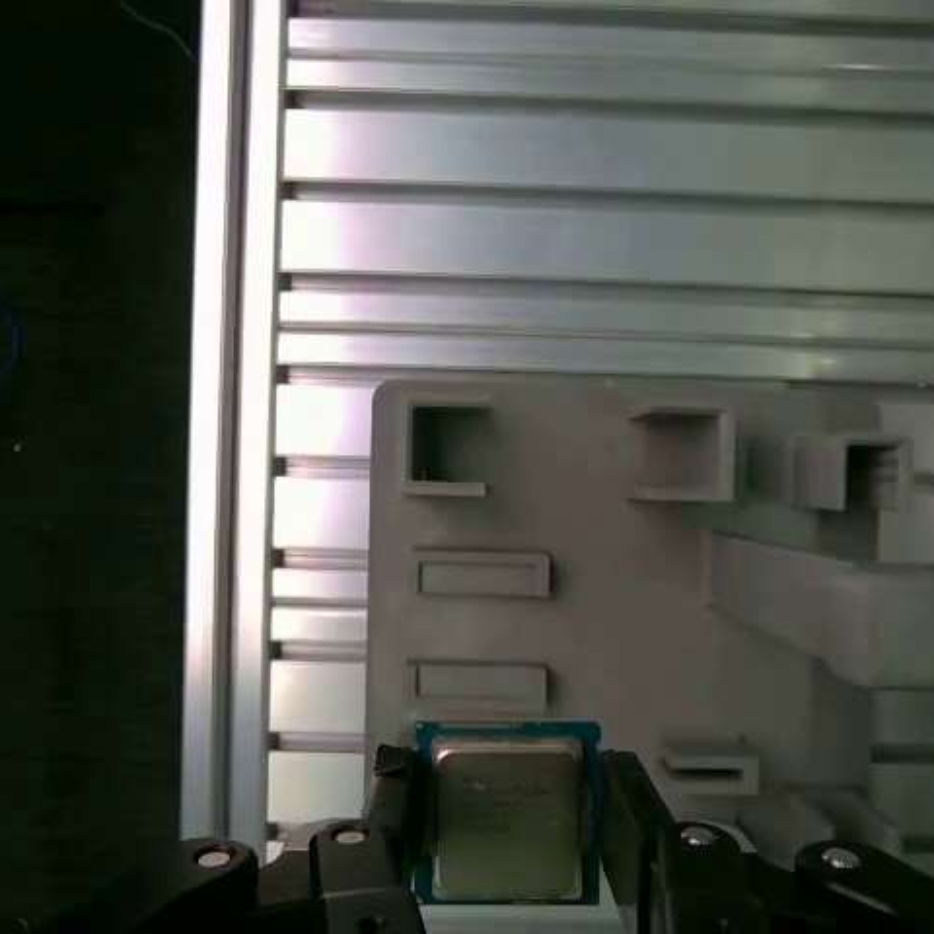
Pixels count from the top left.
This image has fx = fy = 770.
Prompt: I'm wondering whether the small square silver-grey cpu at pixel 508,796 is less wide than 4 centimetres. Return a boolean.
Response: true

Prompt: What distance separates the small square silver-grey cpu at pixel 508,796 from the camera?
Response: I'd estimate 15.1 centimetres.

